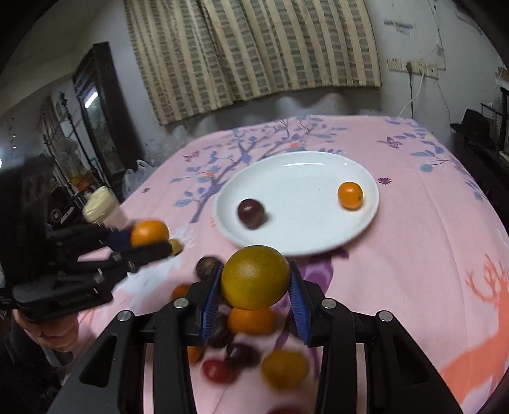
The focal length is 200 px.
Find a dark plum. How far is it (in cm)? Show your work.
Location: (251, 213)
Endpoints: (241, 222), (262, 204)
Apparent size = √((262 − 241)² + (222 − 204)²) = 28 px
True size ≈ 3.8 cm
Distance from the camera = focal length × true size / apparent size = 200 × 3.8 / 28 = 27.1 cm
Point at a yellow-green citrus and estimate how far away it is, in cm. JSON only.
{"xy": [254, 277], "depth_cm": 9.5}
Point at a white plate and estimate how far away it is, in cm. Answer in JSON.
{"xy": [365, 219], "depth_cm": 21.1}
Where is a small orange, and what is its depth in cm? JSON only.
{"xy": [350, 195], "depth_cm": 24.6}
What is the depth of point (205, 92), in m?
0.906
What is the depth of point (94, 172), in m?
1.617
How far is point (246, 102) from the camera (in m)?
1.022
